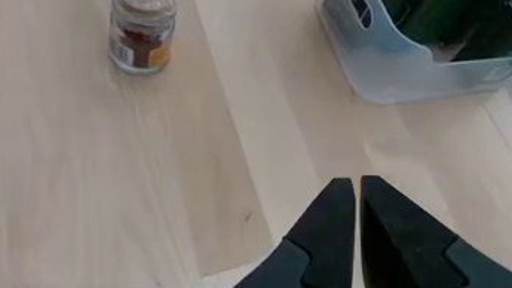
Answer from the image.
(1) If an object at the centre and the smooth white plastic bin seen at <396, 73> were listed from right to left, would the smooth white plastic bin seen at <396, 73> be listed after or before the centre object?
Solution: before
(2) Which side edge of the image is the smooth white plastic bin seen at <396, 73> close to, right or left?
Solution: right
